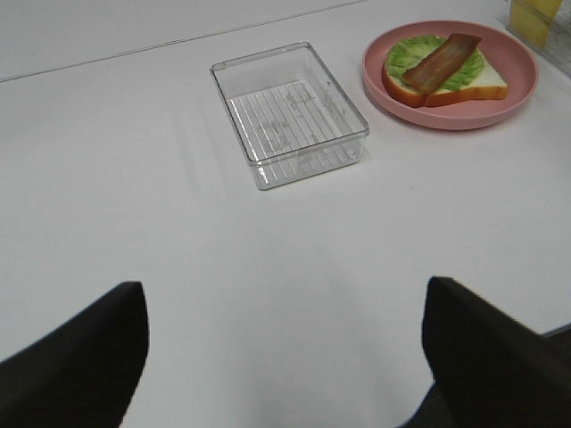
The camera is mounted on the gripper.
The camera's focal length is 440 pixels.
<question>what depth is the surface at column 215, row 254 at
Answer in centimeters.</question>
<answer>Approx. 42.4 cm.</answer>
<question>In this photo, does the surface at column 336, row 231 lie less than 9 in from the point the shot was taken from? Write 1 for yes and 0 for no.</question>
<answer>0</answer>
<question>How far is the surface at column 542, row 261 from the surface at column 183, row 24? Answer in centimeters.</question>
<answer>Approx. 60.7 cm.</answer>
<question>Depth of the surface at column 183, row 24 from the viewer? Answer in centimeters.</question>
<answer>Approx. 71.6 cm.</answer>
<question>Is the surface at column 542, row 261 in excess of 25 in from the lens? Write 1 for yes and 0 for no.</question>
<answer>0</answer>
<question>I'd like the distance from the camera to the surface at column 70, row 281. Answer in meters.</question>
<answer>Approx. 0.415 m.</answer>
